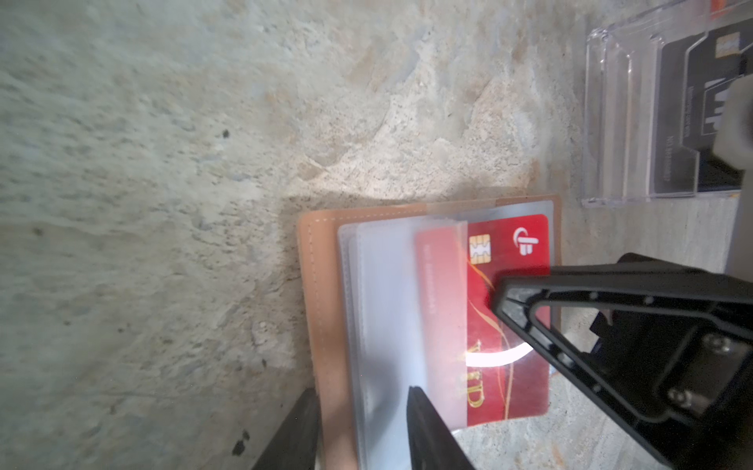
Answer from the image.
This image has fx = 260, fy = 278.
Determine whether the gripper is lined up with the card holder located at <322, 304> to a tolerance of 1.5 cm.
no
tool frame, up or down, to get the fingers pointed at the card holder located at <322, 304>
up
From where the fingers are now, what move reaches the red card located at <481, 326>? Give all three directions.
right by 5.3 cm, up by 0.5 cm and forward by 2.9 cm
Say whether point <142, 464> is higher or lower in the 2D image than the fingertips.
lower
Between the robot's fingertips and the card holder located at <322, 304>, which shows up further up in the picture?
the card holder located at <322, 304>
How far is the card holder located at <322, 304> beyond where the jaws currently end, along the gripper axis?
approximately 1.2 cm
